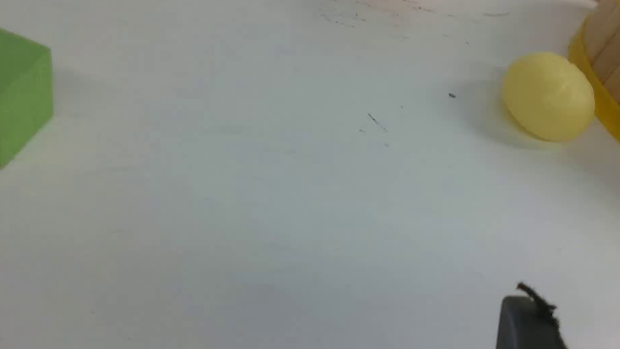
the spot at column 534, row 162 camera range: 31.7 centimetres
the spot at column 565, row 63 camera distance: 32.9 centimetres
distance camera to the spot at column 78, row 73: 26.7 centimetres
